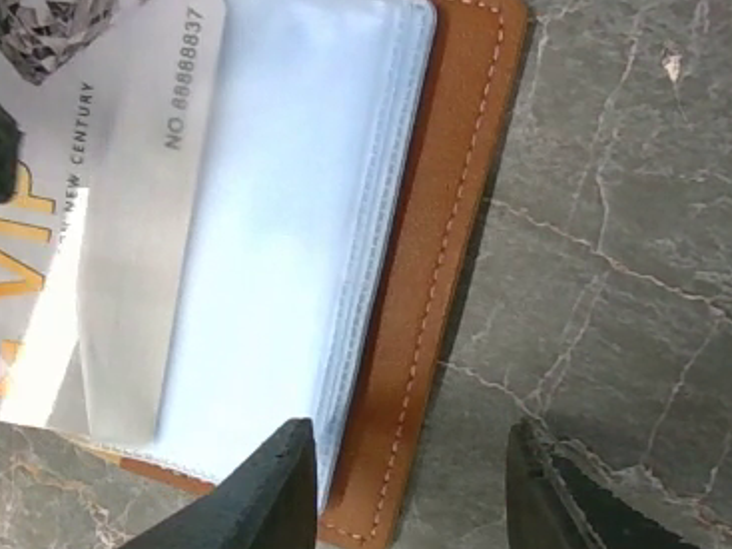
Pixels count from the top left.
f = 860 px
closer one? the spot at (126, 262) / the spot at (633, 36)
the spot at (633, 36)

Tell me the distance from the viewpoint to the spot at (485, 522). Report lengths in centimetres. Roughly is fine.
15 cm

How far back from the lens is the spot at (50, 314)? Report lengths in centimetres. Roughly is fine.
17 cm

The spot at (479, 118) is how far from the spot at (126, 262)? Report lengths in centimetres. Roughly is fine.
7 cm

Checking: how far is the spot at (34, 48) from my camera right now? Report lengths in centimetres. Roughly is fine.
17 cm

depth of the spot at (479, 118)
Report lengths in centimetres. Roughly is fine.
15 cm

